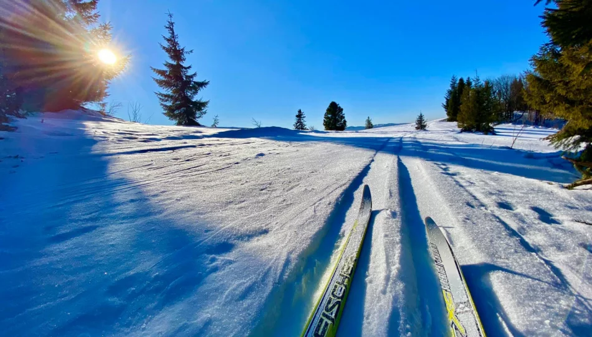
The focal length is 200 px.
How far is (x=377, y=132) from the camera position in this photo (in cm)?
1619

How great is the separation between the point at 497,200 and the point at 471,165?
7.26ft

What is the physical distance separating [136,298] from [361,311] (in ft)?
4.55

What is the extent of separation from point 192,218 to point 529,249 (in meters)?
3.07

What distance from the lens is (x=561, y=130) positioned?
3.37 meters

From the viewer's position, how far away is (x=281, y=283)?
4.68ft

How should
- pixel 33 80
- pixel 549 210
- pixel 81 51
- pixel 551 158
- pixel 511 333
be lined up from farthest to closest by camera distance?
pixel 81 51, pixel 33 80, pixel 551 158, pixel 549 210, pixel 511 333

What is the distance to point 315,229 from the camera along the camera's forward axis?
80.7 inches

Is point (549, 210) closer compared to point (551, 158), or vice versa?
point (549, 210)

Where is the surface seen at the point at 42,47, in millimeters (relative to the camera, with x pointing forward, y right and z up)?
(6762, -8463, 4029)

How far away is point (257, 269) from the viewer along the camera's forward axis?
1.51 metres

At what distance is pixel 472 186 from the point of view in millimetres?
3154

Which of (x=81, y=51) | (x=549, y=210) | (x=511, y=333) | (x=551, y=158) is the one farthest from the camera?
(x=81, y=51)

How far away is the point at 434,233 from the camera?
2010mm

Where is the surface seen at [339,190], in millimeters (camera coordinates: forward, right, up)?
(3045, 652, -333)

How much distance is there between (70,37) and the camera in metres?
7.57

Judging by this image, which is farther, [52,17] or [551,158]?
[52,17]

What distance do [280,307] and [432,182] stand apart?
129 inches

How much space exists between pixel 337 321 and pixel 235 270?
0.77 meters

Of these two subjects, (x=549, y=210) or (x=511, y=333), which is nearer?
(x=511, y=333)

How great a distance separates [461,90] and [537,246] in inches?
1456

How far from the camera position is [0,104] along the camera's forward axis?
144 inches

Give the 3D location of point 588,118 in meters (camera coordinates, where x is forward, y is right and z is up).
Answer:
(2.82, 4.07, 0.69)
